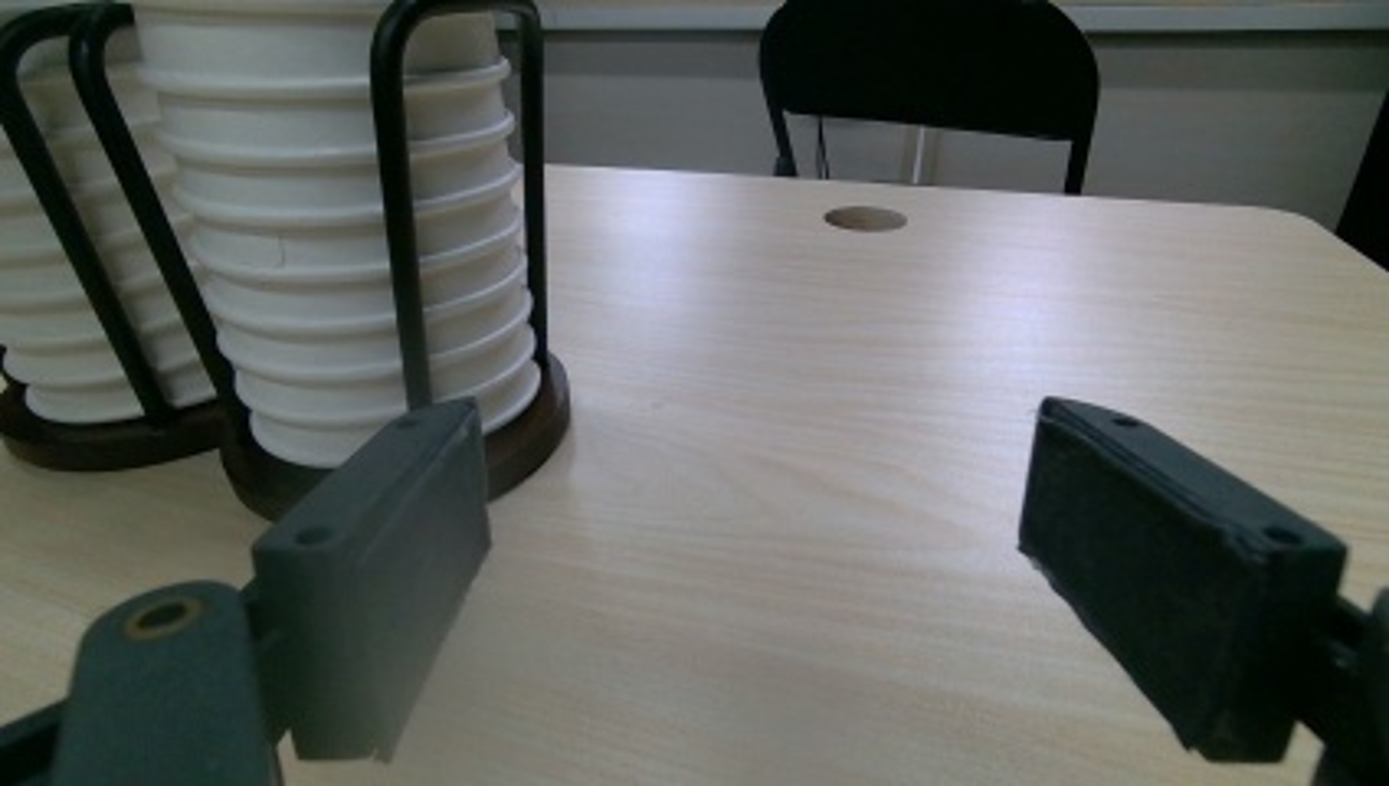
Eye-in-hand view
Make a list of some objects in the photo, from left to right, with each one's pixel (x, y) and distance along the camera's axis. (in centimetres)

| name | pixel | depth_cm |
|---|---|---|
| stack of white cups | [54, 342] | 20.9 |
| stack of white cups | [266, 122] | 15.2 |
| black folding chair | [1000, 67] | 82.2 |

